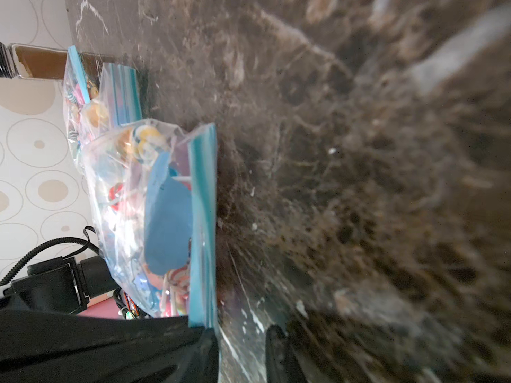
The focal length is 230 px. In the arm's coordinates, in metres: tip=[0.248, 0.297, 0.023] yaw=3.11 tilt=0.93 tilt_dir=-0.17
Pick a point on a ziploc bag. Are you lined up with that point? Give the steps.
Ziploc bag: at (137, 159)
Spot straight below the gripper: (267, 322)
Offset right in the image ~ -0.086 m
Offset up in the image ~ 0.057 m
Image right, in the arm's axes = (cos(yaw), sin(yaw)) = (cos(3.11), sin(3.11)) = (-1.000, 0.032)
Image up, in the arm's axes = (-sin(yaw), cos(yaw)) = (-0.032, -1.000)
Move = offset right * image right + offset up * image up = -0.086 * (-1.000, 0.032) + 0.057 * (-0.032, -1.000) = (0.084, -0.060) m
Goal = tip + move = (0.248, 0.297) + (0.084, -0.060) = (0.332, 0.237) m
Length of the move = sqrt(0.084**2 + (-0.060)**2) = 0.103 m
Lined up (within 0.02 m)? 0.103 >= 0.02, so no
